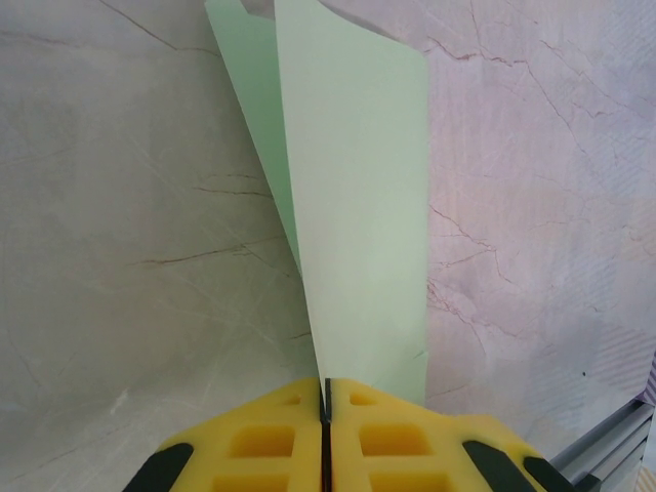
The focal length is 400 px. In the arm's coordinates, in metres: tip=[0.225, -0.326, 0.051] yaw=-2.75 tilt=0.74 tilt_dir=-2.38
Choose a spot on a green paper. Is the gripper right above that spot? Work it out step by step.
Green paper: at (244, 36)
Spot straight below the gripper: (250, 349)
Offset right in the picture ≈ 0.001 m
Offset up in the picture ≈ 0.084 m
Picture right, in the arm's axes = (cos(yaw), sin(yaw)) = (cos(-2.75), sin(-2.75)) = (-0.924, -0.382)
Picture up, in the arm's axes = (-sin(yaw), cos(yaw)) = (0.382, -0.924)
Move = offset right × picture right + offset up × picture up = 0.001 × (-0.924, -0.382) + 0.084 × (0.382, -0.924) = (0.031, -0.078) m
New position = tip + move = (0.225, -0.326) + (0.031, -0.078) = (0.256, -0.404) m
Distance to move = √(0.031² + (-0.078)²) = 0.084 m
Lined up (within 0.02 m)? 0.084 ≥ 0.02, so no
